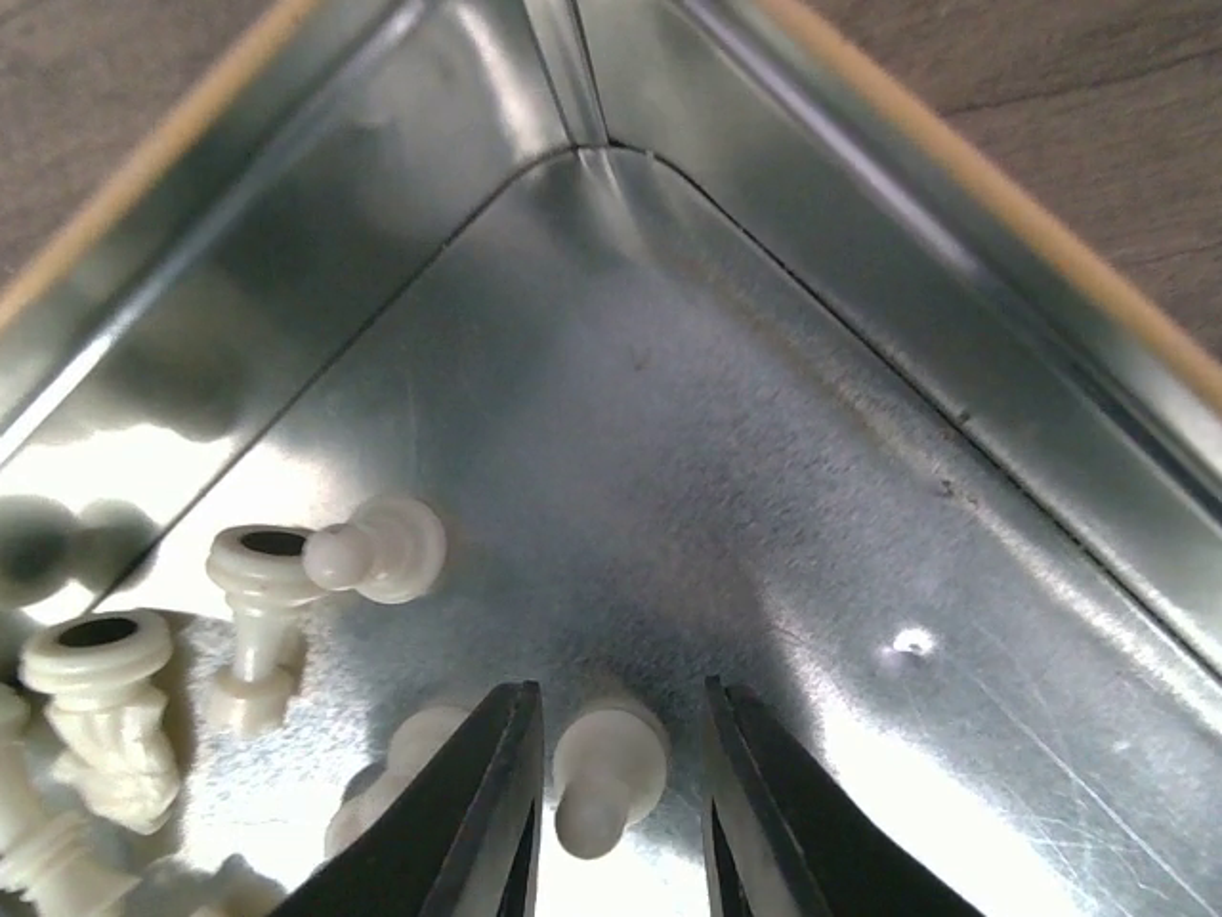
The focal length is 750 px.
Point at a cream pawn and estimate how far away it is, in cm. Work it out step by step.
Position in the image: (608, 774)
Edge pixels: (610, 700), (610, 851)
Size in pixels = 851 − 700 = 151 px
Physical size ≈ 2.1 cm
Depth = focal length × physical size ÷ size in pixels = 750 × 2.1 ÷ 151 = 10.4 cm
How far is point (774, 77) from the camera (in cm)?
6.5
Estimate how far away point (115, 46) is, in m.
0.13
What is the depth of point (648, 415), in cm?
11.0
